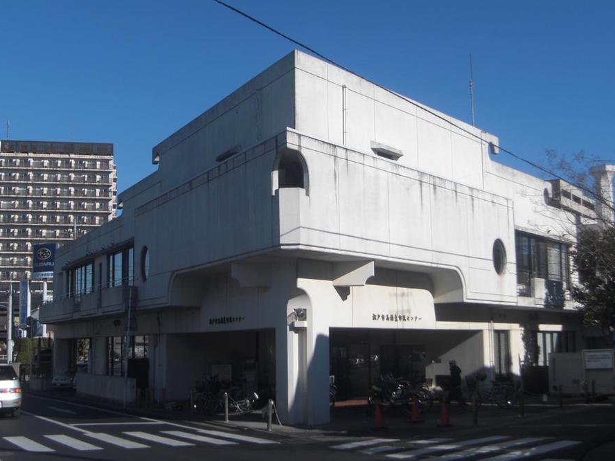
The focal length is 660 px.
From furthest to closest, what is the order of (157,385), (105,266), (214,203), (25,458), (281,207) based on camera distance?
(105,266)
(157,385)
(214,203)
(281,207)
(25,458)

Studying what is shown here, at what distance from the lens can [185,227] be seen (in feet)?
77.3

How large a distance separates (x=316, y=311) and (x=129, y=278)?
47.0ft

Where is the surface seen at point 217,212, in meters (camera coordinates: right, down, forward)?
(-2.91, -0.60, 21.46)

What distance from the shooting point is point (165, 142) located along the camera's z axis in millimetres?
28373

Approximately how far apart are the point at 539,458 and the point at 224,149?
14.9m

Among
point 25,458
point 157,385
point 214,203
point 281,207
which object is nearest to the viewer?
point 25,458

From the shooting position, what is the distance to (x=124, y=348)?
33283 millimetres

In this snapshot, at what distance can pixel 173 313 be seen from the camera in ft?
89.7

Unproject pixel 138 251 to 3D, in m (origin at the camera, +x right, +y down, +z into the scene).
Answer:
(-7.21, 0.90, 28.15)

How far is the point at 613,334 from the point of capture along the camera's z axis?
33242 mm

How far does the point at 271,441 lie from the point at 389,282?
8.25 metres

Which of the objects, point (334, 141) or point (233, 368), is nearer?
point (334, 141)

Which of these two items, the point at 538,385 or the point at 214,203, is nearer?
the point at 214,203

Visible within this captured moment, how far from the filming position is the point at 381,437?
17.2 m

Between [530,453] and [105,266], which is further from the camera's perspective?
[105,266]

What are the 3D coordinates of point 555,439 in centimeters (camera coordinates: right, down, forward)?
(590, 496, 1584)

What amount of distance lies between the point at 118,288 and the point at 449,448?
18.8 metres

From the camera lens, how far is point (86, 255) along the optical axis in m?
38.6

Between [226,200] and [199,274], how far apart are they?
458 centimetres

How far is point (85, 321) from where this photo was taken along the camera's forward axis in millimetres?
39230

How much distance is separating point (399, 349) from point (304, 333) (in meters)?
9.80

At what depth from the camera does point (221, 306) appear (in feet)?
78.3
